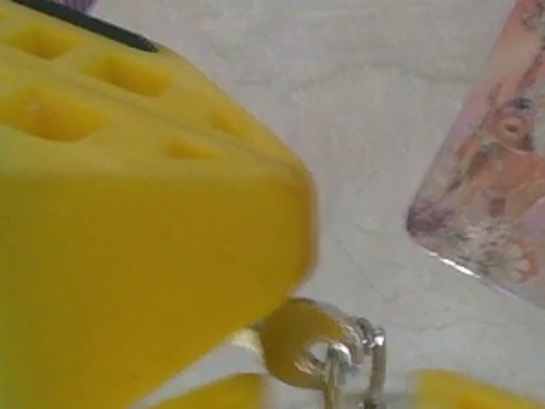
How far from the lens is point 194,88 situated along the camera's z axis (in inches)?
3.76

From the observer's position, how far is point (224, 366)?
47.3 cm

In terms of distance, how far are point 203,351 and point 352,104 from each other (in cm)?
41.1

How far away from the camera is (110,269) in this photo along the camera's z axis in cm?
7.2

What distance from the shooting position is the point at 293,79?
517 millimetres

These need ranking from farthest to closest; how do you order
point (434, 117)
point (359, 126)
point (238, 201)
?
1. point (359, 126)
2. point (434, 117)
3. point (238, 201)

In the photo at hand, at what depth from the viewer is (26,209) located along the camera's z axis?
0.214 ft

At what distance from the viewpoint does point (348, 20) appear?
501 millimetres

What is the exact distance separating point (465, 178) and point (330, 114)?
0.180 m

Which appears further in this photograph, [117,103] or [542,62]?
[542,62]

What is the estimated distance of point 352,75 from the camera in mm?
485

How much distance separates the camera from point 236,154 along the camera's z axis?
8.1cm

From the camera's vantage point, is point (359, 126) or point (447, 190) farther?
point (359, 126)

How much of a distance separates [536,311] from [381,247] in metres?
0.150

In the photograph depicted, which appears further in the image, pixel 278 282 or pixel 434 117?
pixel 434 117

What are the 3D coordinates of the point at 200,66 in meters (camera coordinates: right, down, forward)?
(-0.058, -0.112, 0.578)

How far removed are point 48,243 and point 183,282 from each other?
0.015m

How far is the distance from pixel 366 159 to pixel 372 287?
8.3cm

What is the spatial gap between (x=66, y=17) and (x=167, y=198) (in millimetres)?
45

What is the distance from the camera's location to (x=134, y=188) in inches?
2.76

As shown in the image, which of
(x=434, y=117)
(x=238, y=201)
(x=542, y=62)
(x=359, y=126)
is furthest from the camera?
(x=359, y=126)

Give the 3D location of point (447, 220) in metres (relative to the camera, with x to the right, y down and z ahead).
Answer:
(0.079, 0.007, 0.323)

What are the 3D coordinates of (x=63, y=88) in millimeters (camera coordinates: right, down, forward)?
(-24, -13, 82)
